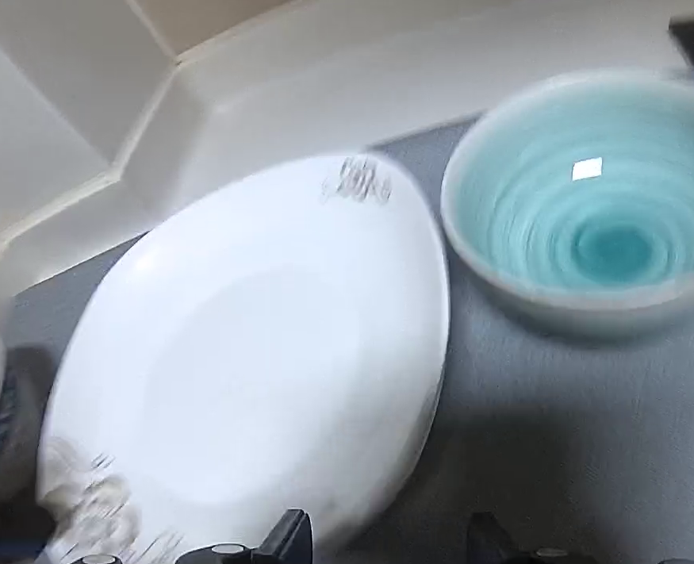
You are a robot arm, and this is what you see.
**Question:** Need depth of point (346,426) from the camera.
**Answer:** Close to 21.5 cm.

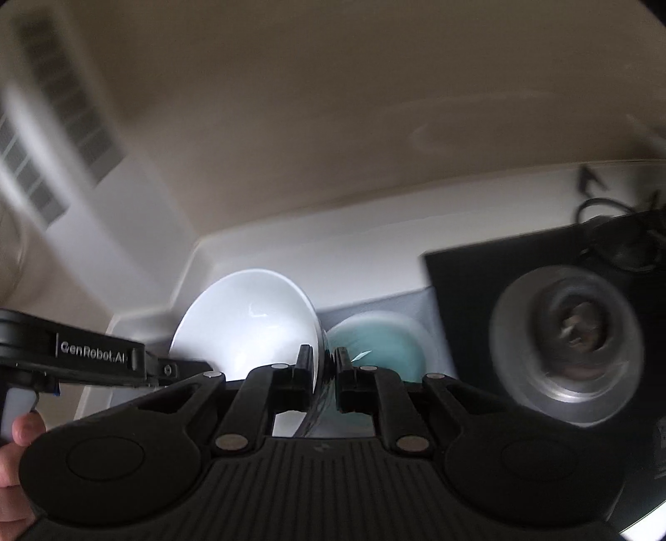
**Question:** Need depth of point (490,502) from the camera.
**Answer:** Close to 3.6 cm.

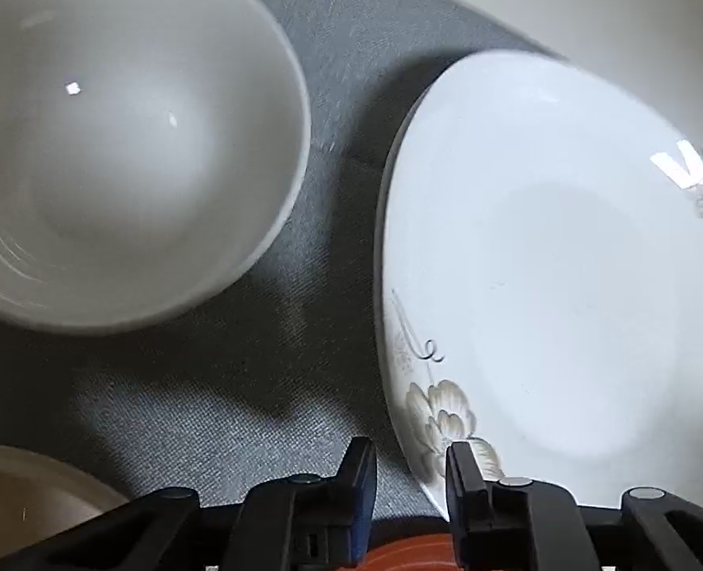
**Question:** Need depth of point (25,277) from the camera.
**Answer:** Close to 17.0 cm.

